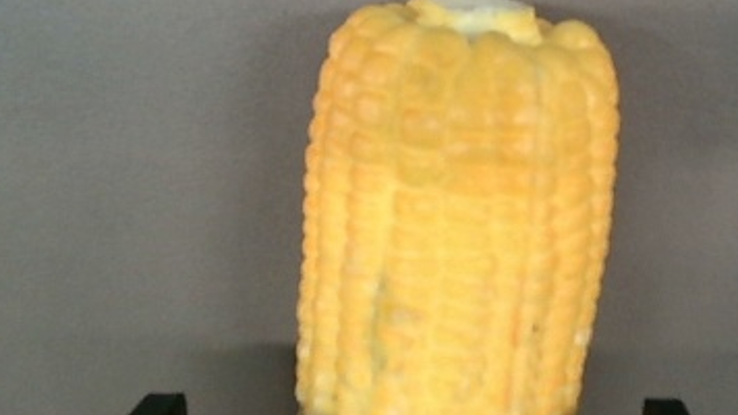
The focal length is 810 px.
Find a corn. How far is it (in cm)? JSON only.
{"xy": [463, 133], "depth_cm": 11.4}
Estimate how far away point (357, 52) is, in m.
0.121
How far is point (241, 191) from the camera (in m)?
0.162
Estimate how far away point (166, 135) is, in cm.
15.9
